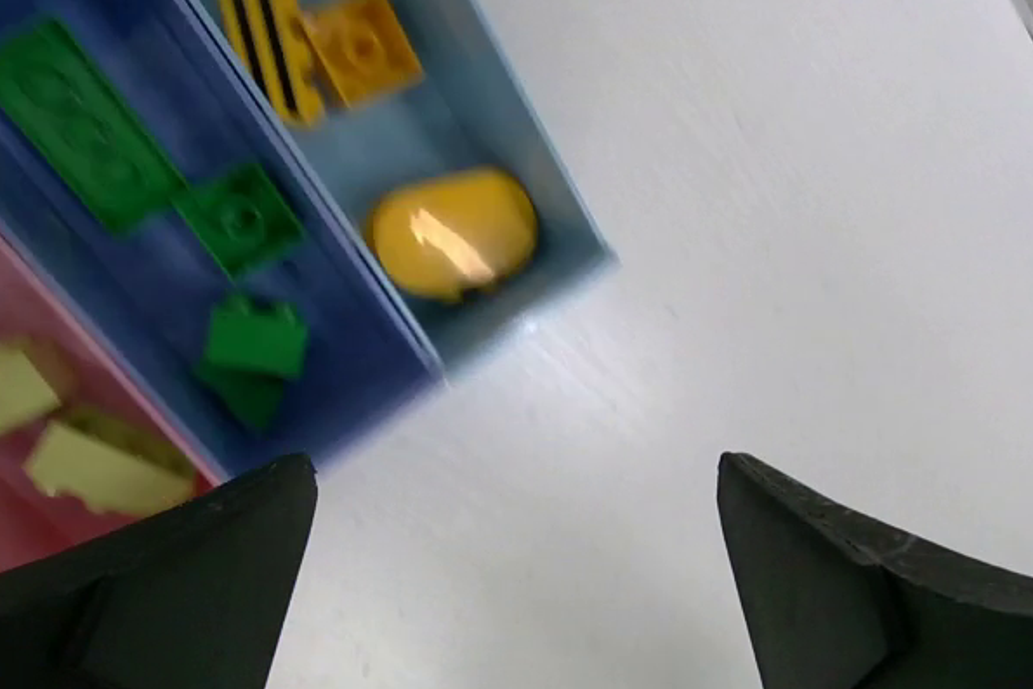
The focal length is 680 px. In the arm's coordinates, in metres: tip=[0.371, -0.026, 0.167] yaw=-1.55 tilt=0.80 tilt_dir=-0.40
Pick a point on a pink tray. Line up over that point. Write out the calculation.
Pink tray: at (25, 524)
Going straight down, the gripper lands at: (424, 405)
Error right in the image ≈ -0.130 m
Error up in the image ≈ -0.042 m
Image right, in the arm's axes = (cos(yaw), sin(yaw)) = (cos(-1.55), sin(-1.55)) = (0.021, -1.000)
Image up, in the arm's axes = (-sin(yaw), cos(yaw)) = (1.000, 0.021)
Move = error right × image right + error up × image up = -0.130 × (0.021, -1.000) + (-0.042) × (1.000, 0.021) = (-0.045, 0.129) m
Target = tip + move = (0.371, -0.026) + (-0.045, 0.129) = (0.326, 0.103) m
Length of the move = √((-0.045)² + 0.129²) = 0.137 m
Lined up before moving (within 0.02 m)? 0.137 ≥ 0.02, so no
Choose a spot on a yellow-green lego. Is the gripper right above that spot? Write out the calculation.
Yellow-green lego: at (118, 467)
Going straight down, the gripper lands at: (424, 405)
Error right in the image ≈ -0.096 m
Error up in the image ≈ -0.021 m
Image right, in the arm's axes = (cos(yaw), sin(yaw)) = (cos(-1.55), sin(-1.55)) = (0.021, -1.000)
Image up, in the arm's axes = (-sin(yaw), cos(yaw)) = (1.000, 0.021)
Move = error right × image right + error up × image up = -0.096 × (0.021, -1.000) + (-0.021) × (1.000, 0.021) = (-0.023, 0.096) m
Target = tip + move = (0.371, -0.026) + (-0.023, 0.096) = (0.348, 0.070) m
Length of the move = √((-0.023)² + 0.096²) = 0.099 m
Lined up (within 0.02 m)? 0.099 ≥ 0.02, so no
